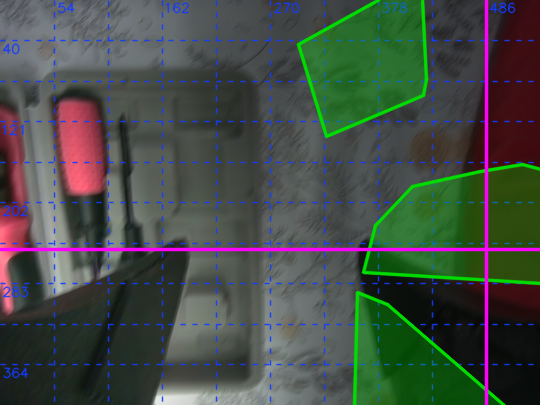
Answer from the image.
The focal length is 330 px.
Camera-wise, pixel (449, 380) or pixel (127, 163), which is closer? Pixel (449, 380).
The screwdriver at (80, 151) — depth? 18.5 cm.
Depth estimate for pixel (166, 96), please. 19.1 cm.
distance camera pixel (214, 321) 21.7 cm.
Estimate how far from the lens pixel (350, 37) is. 20.9 cm.
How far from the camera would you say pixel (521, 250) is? 21.4 cm.
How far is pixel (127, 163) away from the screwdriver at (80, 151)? 2.5 cm.
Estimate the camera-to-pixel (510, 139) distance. 21.2 cm.
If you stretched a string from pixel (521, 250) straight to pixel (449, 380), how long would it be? 18.8 cm.
